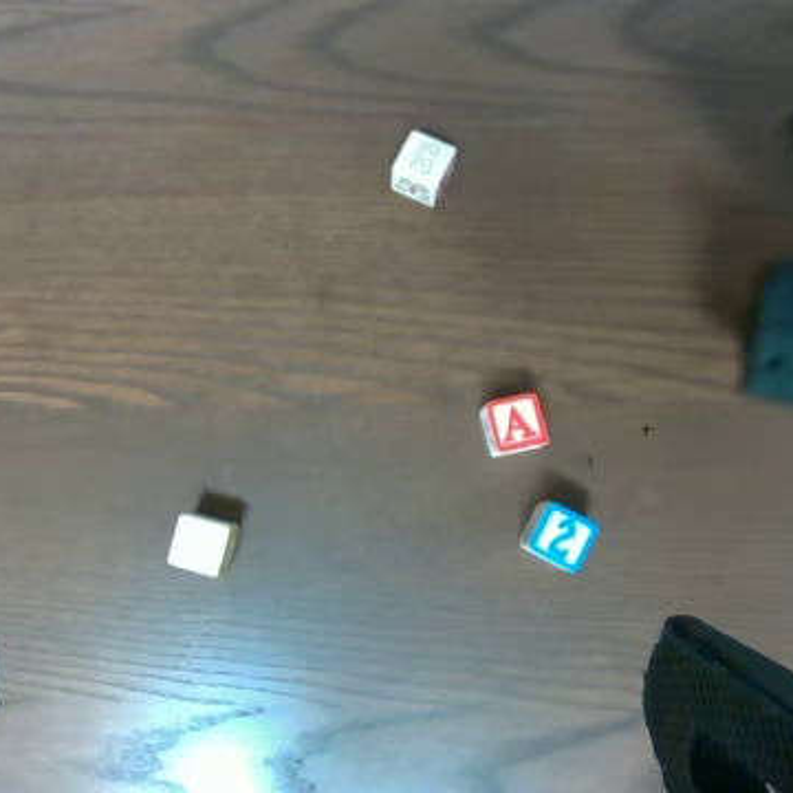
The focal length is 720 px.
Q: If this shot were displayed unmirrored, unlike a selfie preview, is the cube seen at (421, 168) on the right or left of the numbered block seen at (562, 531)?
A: Left.
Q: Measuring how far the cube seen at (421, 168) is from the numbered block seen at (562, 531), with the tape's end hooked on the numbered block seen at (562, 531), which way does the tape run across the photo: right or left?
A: Left.
